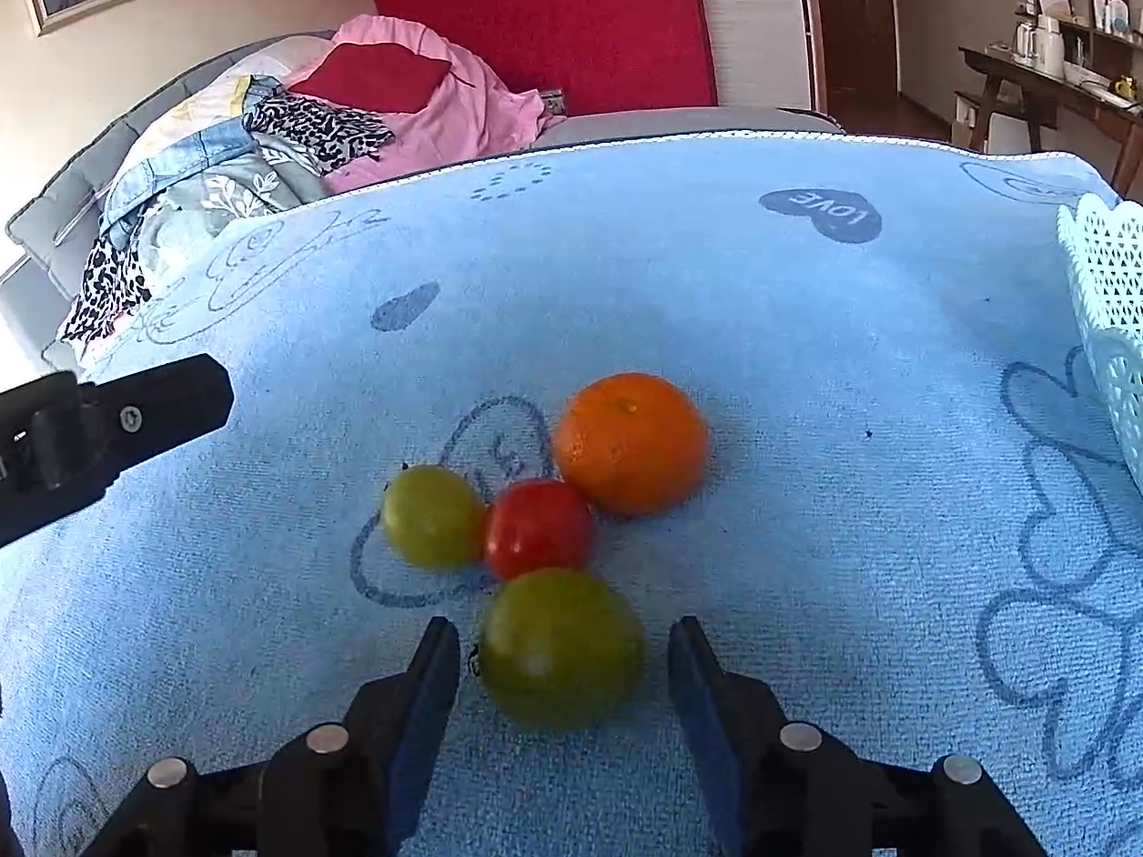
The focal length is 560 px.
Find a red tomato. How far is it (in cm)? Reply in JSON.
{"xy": [537, 526], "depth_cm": 12.9}
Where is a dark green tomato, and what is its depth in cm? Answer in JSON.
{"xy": [562, 645], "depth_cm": 10.3}
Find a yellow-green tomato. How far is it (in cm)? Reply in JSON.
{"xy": [430, 514], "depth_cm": 13.8}
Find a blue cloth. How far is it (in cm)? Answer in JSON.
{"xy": [921, 539], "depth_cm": 12.4}
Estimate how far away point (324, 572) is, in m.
0.16
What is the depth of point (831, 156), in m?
0.29
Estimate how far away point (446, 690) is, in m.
0.11
